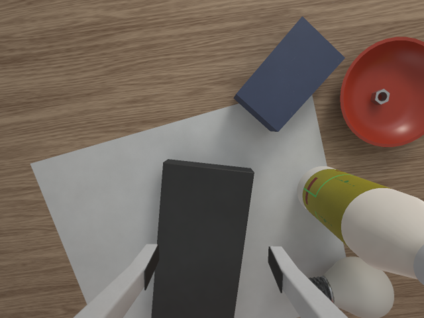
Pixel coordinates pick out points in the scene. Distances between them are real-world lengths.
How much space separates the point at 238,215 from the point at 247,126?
92mm

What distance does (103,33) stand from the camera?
21.7 centimetres

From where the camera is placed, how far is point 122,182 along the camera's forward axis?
239mm

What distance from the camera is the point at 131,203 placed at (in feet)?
0.795

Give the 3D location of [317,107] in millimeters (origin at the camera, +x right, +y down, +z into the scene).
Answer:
(109, -53, 224)

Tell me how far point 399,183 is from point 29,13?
16.56 inches

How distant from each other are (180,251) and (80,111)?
0.180m

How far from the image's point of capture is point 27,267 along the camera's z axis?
0.841 ft

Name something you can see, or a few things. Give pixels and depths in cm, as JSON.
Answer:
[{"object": "nut", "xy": [384, 96], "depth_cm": 21.5}, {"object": "bulb", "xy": [357, 288], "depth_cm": 20.2}, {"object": "block", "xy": [289, 76], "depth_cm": 19.1}, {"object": "bowl", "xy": [396, 77], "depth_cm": 21.5}, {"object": "bottle", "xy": [368, 219], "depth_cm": 13.4}, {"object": "box", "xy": [201, 239], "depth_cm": 22.2}]

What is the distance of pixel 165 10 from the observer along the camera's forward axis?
0.213 m

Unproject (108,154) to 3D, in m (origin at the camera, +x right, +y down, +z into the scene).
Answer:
(-0.112, -0.005, 0.235)

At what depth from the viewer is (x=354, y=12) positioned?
8.29 inches

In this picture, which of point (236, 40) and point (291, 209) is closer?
point (236, 40)

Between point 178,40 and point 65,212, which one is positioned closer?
point 178,40

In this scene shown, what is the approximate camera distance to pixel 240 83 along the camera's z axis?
0.728 feet

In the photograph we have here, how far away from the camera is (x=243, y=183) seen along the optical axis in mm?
213

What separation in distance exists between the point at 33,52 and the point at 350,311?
0.406m
